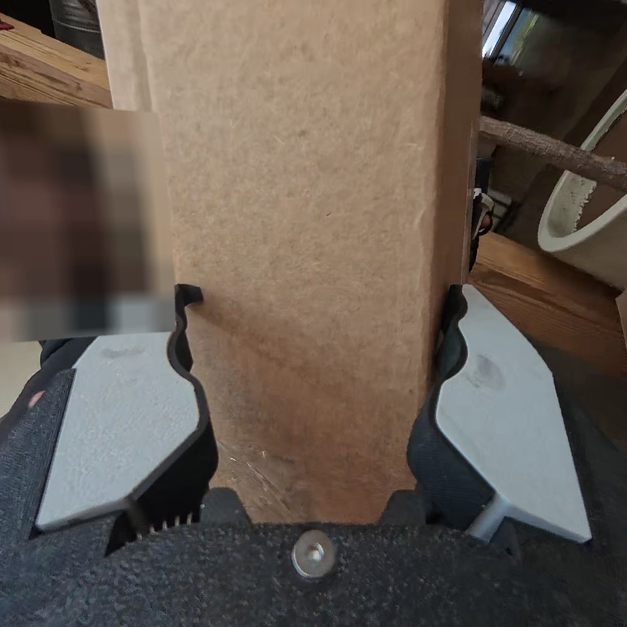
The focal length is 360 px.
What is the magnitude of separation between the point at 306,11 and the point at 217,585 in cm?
11.3

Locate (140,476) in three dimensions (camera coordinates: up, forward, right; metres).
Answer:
(-0.029, 0.063, -0.030)

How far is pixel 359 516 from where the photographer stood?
135 millimetres

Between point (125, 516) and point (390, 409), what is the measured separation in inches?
3.03

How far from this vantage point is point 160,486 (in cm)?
6.5

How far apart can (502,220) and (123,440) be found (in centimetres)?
483.3

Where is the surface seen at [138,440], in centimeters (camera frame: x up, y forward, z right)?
(-2.5, 6.9, -3.4)

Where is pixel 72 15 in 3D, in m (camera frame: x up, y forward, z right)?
(1.145, 1.350, -0.930)

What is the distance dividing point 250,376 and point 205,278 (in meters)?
0.037

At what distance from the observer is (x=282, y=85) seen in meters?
0.090

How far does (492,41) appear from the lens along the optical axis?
4144mm

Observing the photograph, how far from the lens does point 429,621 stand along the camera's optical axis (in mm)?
45

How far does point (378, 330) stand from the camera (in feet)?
0.343

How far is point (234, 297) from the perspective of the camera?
117 millimetres

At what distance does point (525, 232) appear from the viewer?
3.599m

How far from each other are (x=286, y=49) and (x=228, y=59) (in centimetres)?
1.7

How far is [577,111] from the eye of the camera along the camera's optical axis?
11.050 feet

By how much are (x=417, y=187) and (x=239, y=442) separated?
11.1 centimetres
